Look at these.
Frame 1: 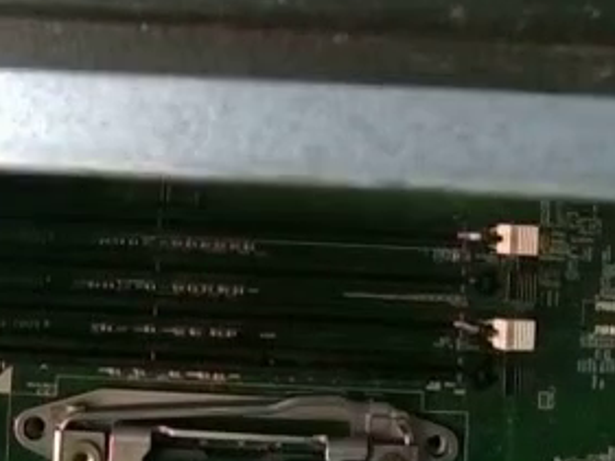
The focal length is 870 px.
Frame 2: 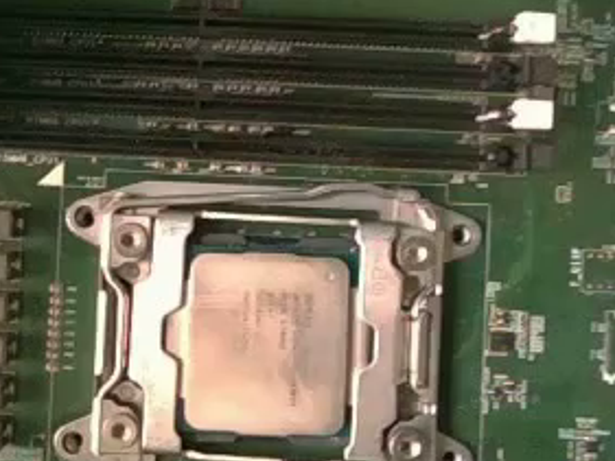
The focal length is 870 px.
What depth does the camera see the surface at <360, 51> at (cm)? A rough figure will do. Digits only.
22
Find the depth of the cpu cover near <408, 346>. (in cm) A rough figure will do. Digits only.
21
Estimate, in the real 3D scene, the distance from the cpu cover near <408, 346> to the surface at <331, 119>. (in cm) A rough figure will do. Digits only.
6
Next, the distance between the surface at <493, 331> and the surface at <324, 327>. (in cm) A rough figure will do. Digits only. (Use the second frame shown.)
4
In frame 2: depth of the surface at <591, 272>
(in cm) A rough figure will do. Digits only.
22
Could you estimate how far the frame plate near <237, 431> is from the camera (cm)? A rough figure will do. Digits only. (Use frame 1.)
20
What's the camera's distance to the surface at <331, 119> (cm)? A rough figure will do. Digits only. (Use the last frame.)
22
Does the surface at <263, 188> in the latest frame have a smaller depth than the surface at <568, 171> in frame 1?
No.
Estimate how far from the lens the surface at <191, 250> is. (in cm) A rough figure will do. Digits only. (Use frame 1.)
20
